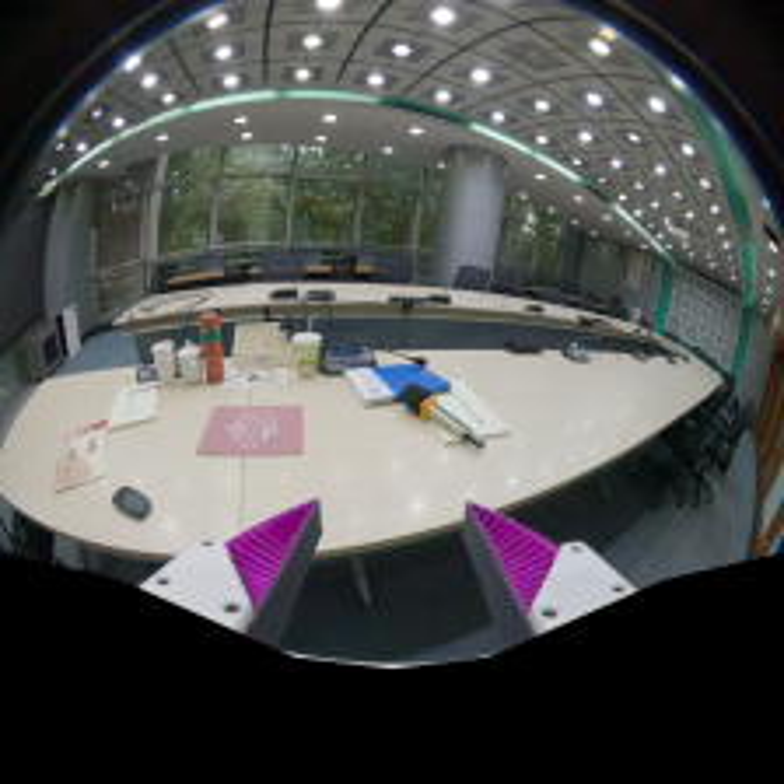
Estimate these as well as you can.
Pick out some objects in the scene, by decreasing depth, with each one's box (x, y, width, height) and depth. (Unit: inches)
black office chair: [609, 298, 21, 20]; 234.4 in
black office chair: [490, 266, 38, 32]; 170.0 in
black office chair: [452, 266, 38, 24]; 153.1 in
black office chair: [542, 284, 25, 20]; 149.9 in
black office chair: [371, 256, 42, 28]; 144.4 in
black office chair: [196, 252, 28, 21]; 143.3 in
black office chair: [150, 262, 28, 32]; 140.9 in
black office chair: [259, 252, 45, 32]; 117.9 in
white notepad: [427, 382, 81, 62]; 37.0 in
blue book: [343, 364, 109, 42]; 36.6 in
paper cup: [294, 332, 28, 46]; 36.0 in
black microphone: [402, 385, 81, 63]; 32.3 in
red bottle: [200, 312, 24, 73]; 31.6 in
white bottle: [150, 340, 25, 45]; 30.1 in
pink mouse pad: [196, 406, 108, 49]; 27.1 in

